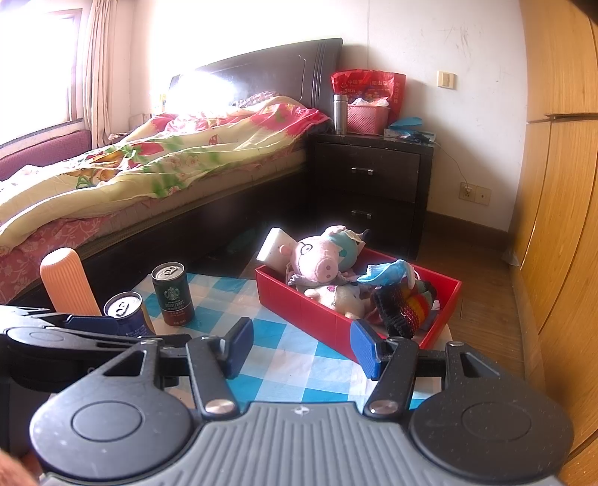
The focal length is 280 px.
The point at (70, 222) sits 43 centimetres from the camera.
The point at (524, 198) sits 87 centimetres from the camera.
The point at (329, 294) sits 36 centimetres from the camera.
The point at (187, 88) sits 169 centimetres from the camera.
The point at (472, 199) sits 116 centimetres from the camera.
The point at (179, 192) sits 66 centimetres from the camera.
